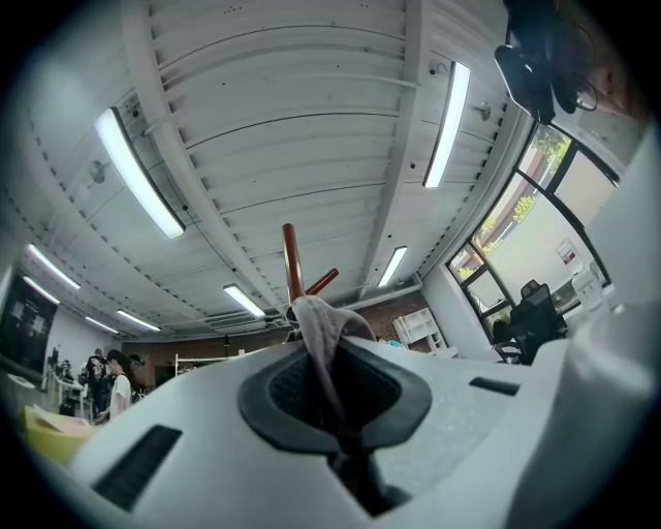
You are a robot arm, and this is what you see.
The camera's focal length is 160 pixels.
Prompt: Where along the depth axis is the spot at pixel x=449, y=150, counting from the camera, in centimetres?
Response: 102.9 centimetres

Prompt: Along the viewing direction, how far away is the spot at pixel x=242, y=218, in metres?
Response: 1.528 metres

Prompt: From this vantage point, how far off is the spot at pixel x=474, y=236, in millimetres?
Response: 2540 millimetres

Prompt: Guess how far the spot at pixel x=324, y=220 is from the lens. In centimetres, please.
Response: 187.1 centimetres

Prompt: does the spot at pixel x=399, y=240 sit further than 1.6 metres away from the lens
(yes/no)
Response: yes

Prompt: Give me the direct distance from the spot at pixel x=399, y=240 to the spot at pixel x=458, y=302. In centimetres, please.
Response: 213.8 centimetres

